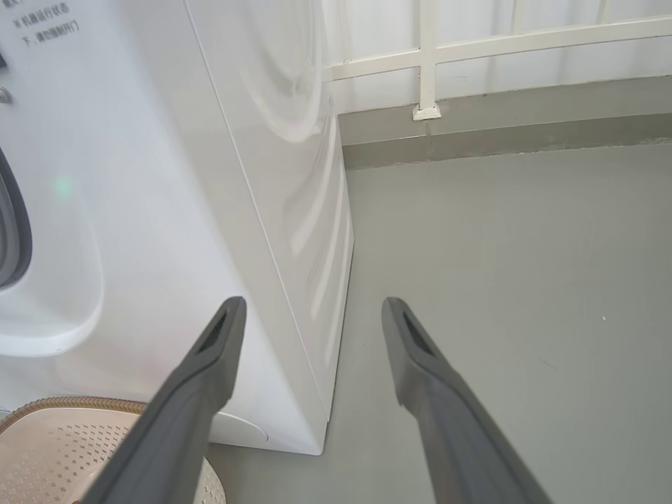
Please tell me the depth of point (295, 243) as seen from the camera. I need it in inches. Answer in JSON. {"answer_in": 12.3}
Please tell me the depth of point (121, 136) as seen from the camera. I need it in inches. Answer in JSON. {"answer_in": 5.8}
Please tell me the depth of point (451, 170) as seen from the camera. I need it in inches. Answer in JSON. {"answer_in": 34.5}
